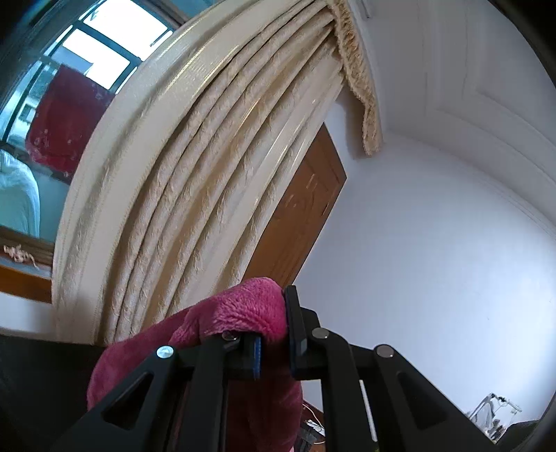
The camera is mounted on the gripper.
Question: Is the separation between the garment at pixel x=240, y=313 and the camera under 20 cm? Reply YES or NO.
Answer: YES.

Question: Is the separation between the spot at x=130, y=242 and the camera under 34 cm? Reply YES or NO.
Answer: NO.

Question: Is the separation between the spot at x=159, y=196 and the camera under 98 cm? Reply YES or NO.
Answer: YES.

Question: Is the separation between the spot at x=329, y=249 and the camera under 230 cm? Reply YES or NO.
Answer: YES.

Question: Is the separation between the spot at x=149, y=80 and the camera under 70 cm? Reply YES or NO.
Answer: YES.

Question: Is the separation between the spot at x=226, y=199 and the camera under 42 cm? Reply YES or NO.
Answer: NO.

